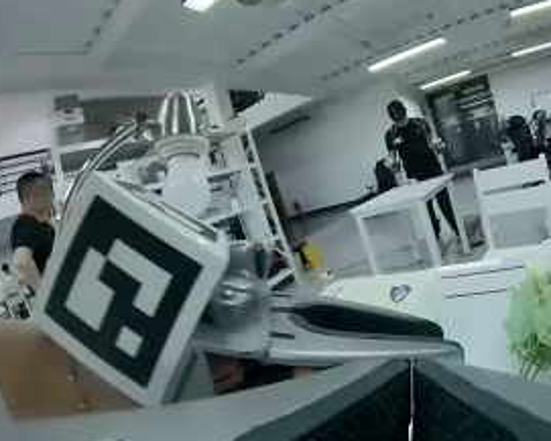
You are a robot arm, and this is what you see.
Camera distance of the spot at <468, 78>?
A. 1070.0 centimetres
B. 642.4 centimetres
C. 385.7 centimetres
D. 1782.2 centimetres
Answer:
C
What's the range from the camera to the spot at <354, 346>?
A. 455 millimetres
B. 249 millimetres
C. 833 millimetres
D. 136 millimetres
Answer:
D
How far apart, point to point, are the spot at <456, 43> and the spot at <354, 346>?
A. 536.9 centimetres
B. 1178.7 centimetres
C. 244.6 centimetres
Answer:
A
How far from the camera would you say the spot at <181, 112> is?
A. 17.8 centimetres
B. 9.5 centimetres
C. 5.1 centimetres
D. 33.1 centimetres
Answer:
D
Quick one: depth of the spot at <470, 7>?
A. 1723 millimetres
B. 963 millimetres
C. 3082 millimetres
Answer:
C
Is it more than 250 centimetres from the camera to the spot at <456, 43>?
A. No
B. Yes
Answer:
B
